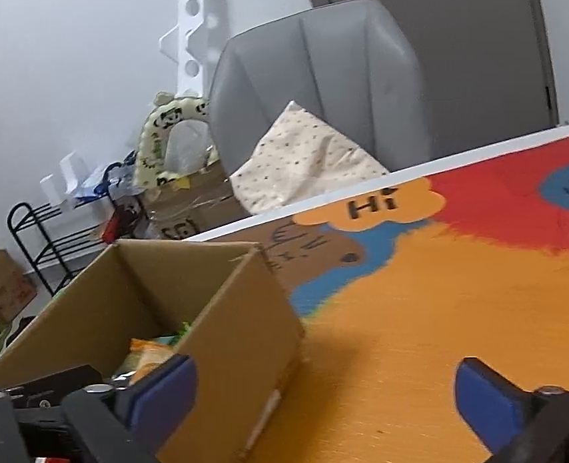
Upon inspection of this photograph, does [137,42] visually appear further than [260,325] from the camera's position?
Yes

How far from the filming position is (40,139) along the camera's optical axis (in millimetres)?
2126

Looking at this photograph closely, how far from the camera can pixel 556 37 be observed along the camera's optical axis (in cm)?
163.8

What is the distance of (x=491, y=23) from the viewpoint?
5.743ft

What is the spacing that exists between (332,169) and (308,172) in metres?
0.052

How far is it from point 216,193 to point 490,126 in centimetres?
117.3

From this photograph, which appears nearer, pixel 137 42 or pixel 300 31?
pixel 300 31

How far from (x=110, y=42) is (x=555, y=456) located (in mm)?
2148

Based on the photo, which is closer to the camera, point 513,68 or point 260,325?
point 260,325

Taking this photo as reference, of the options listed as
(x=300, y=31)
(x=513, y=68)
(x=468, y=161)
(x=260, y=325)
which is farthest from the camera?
(x=513, y=68)

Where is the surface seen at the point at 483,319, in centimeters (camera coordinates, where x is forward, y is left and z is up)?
(33.0, -14.0, -6.2)

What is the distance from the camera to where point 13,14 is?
1829mm

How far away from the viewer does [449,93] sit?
1.919 metres

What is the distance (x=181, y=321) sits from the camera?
414mm

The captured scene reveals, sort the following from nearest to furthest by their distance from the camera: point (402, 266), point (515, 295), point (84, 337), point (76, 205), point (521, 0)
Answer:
point (515, 295) < point (84, 337) < point (402, 266) < point (521, 0) < point (76, 205)

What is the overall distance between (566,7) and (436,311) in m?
1.636

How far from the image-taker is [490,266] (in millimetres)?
374

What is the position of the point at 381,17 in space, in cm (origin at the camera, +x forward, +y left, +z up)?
(96.7, -19.7, 45.0)

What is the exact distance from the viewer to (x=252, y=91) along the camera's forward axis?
1.090m

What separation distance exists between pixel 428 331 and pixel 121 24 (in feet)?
6.343

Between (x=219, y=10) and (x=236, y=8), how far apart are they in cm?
6.6

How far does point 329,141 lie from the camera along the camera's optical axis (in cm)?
104.7

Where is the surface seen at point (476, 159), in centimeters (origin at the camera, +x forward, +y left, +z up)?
(53.2, -21.6, 8.2)
